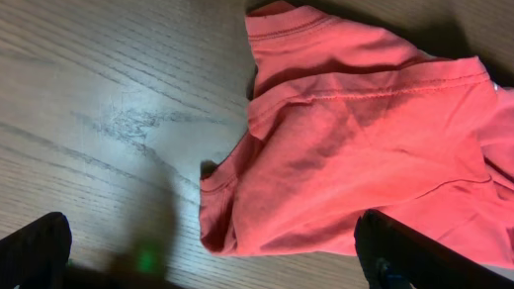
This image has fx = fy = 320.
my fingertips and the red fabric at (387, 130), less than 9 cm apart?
no
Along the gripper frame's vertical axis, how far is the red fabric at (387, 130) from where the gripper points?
down 4.6 cm
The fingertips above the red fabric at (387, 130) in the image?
no
